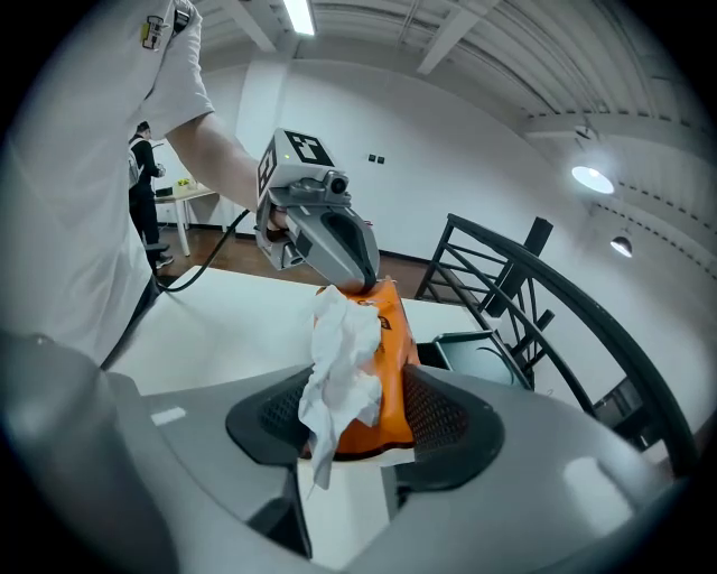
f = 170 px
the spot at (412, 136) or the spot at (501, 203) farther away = spot at (501, 203)
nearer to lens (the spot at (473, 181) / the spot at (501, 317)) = spot at (501, 317)
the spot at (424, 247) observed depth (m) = 2.7
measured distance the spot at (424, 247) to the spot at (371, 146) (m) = 1.8
